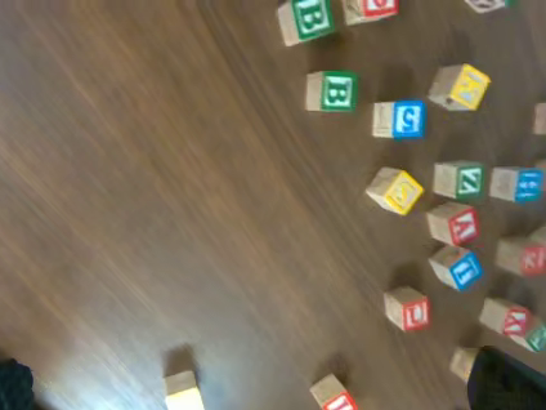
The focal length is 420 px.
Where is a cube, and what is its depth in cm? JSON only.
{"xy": [398, 115], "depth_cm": 35.3}
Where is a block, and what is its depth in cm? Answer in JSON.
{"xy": [461, 83], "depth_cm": 36.1}
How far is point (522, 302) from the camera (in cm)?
48.6
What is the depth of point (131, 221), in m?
0.351
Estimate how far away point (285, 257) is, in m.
0.395
